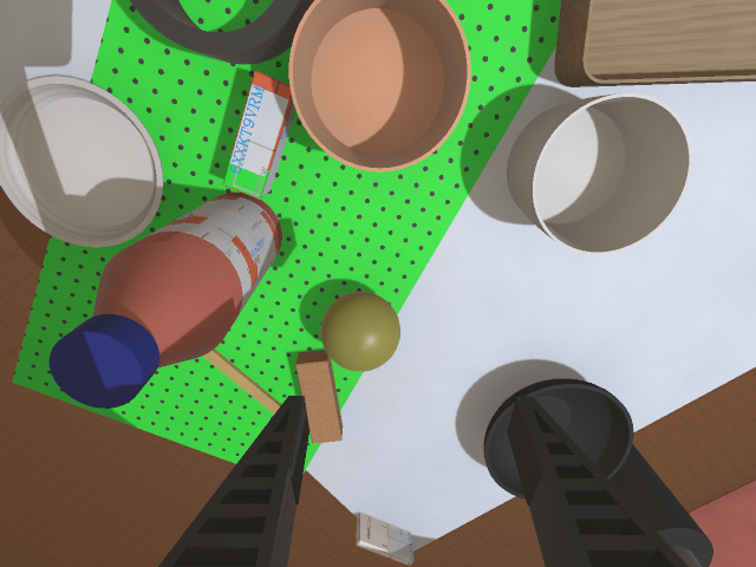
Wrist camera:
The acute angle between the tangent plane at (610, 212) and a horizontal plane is 85°.
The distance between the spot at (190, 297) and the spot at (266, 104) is 131 millimeters.
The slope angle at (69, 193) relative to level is 0°.
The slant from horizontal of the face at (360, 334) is 23°.
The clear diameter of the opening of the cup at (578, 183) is 85 millimeters.
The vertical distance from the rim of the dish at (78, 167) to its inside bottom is 13 millimeters.
